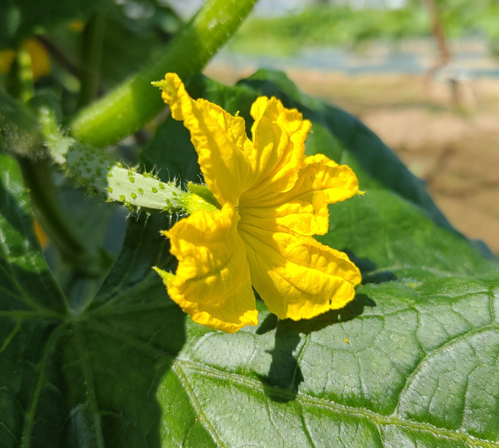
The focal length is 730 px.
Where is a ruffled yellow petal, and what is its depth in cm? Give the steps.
Pixel: (212, 140)
Opposite edges: (170, 73), (242, 190)
Apparent size = sqrt((242 - 170)^2 + (190 - 73)^2) = 137 px
True size: about 2.4 cm
Depth = focal length * true size / apparent size = 730 * 2.4 / 137 = 12.8 cm
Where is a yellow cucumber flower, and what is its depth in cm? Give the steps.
Pixel: (256, 218)
Opposite edges: (238, 117), (278, 316)
Apparent size = sqrt((278 - 238)^2 + (316 - 117)^2) = 203 px
True size: about 3.8 cm
Depth = focal length * true size / apparent size = 730 * 3.8 / 203 = 13.7 cm
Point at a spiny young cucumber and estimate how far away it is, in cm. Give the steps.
Pixel: (117, 175)
Opposite edges: (42, 133), (211, 210)
Apparent size = sqrt((211 - 42)^2 + (210 - 133)^2) = 186 px
True size: about 3.7 cm
Depth = focal length * true size / apparent size = 730 * 3.7 / 186 = 14.5 cm
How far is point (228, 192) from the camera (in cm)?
12.8
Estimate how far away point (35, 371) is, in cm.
14.4
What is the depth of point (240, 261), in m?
0.13
